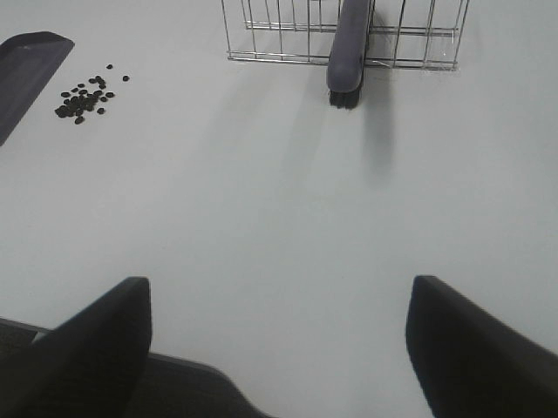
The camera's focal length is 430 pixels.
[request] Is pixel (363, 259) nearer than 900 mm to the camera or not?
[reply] yes
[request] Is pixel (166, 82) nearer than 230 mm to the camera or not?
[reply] no
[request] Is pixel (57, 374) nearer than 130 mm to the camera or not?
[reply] yes
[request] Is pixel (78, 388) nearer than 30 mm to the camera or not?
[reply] no
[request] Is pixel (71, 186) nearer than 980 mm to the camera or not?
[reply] yes
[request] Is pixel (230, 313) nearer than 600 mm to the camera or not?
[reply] yes
